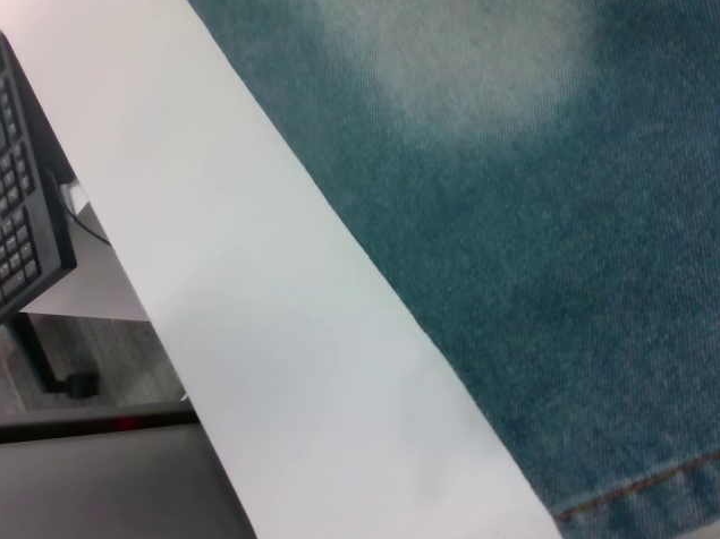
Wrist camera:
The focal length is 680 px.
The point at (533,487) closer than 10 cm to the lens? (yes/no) no
